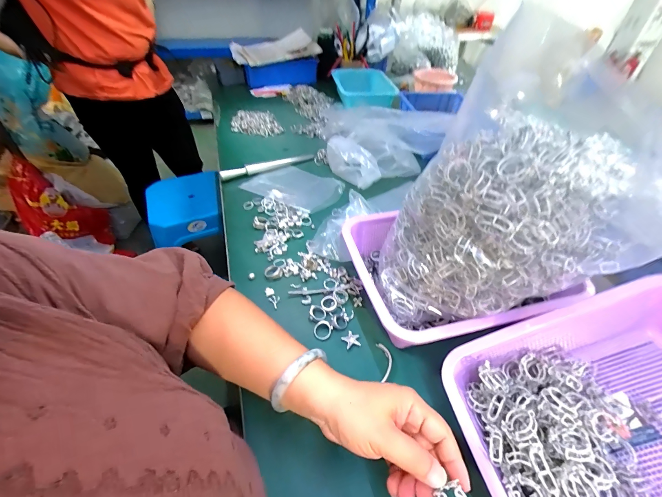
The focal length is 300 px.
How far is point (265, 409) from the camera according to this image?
0.334 metres

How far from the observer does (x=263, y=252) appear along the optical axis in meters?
0.510

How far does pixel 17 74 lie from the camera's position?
3.302 ft

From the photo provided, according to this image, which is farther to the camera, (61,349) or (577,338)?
(577,338)

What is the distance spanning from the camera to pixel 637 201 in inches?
22.57

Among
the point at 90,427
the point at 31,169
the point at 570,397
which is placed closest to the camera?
the point at 90,427

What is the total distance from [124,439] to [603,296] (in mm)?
433

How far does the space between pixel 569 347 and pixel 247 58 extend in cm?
118.8

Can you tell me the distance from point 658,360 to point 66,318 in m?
0.526

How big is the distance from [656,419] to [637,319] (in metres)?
0.098

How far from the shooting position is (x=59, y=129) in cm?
111.4

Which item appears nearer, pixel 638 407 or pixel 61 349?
pixel 61 349

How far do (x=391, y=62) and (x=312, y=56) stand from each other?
36.5 cm

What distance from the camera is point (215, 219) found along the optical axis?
3.198 ft

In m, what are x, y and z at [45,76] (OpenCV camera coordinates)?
(-0.757, -0.456, 0.791)

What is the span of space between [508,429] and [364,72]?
1.175 m

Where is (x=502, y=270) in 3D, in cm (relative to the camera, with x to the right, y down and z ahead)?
(16.2, 2.1, 28.2)

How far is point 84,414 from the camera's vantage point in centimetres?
15.8

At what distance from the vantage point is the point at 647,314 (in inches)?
12.64

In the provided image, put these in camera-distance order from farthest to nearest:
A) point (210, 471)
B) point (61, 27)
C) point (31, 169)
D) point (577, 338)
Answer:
1. point (31, 169)
2. point (61, 27)
3. point (577, 338)
4. point (210, 471)

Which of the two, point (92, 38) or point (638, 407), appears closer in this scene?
point (638, 407)

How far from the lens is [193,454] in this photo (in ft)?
0.632

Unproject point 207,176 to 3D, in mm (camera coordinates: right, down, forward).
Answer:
(-435, -256, 1053)
